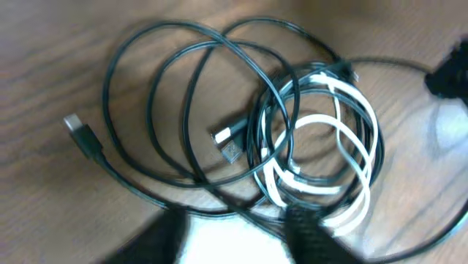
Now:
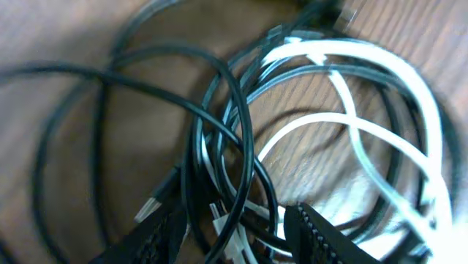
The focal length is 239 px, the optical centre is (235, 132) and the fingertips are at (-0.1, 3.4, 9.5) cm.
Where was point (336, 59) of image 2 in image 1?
[340, 92]
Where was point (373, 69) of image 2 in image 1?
[357, 105]
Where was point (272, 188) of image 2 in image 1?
[292, 147]
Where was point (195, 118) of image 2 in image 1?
[265, 94]
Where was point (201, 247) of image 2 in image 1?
[248, 164]
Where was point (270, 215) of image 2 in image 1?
[287, 157]
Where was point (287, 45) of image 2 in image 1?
[320, 75]
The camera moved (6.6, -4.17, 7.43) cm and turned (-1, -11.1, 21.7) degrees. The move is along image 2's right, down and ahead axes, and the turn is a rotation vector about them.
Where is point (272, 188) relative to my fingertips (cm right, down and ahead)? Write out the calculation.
Match in image 1: (292, 147)
Lens distortion: small
Corrected for the turn = (292, 147) rotated by (1, 11.1, -21.7) degrees = (344, 111)
Parallax in y = 111 − 188 = -77 px
Pixels from centre = 111 − 132 = -21 px
Depth = (focal length × move down − pixels from centre × move ahead) / parallax = (239 × (-4.17) − (-21) × 7.43) / (-77) = (-996.63 − (-156.03)) / (-77) = -840.6 / (-77) = 10.9 cm
Right of the camera = (x − centre x) × depth / focal length = (272 − 235) × 10.9 / 239 = 1.7 cm
Down from the camera = (y − centre y) × depth / focal length = (188 − 132) × 10.9 / 239 = 2.6 cm
From the fingertips = (right, down, depth) − fingertips = (1.7, 2.6, 10.9) − (-0.1, 3.4, 9.5) = (1.8, -0.8, 1.4) cm
Is that point where the fingertips would close? no
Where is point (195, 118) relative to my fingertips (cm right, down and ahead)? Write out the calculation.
Match in image 1: (265, 94)
Lens distortion: small
Corrected for the turn = (265, 94) rotated by (1, 11.1, -21.7) degrees = (295, 71)
Parallax in x = 295 − 195 = 100 px
Pixels from centre = 295 − 235 = 60 px
Depth = (focal length × move right − pixels from centre × move ahead) / parallax = (239 × 6.6 − 60 × 7.43) / 100 = (1577.4 − 445.8) / 100 = 1131.6 / 100 = 11.3 cm
Right of the camera = (x − centre x) × depth / focal length = (195 − 235) × 11.3 / 239 = -1.9 cm
Down from the camera = (y − centre y) × depth / focal length = (118 − 132) × 11.3 / 239 = -0.7 cm
From the fingertips = (right, down, depth) − fingertips = (-1.9, -0.7, 11.3) − (-0.1, 3.4, 9.5) = (-1.8, -4.1, 1.8) cm
Is that point where the fingertips would close? no
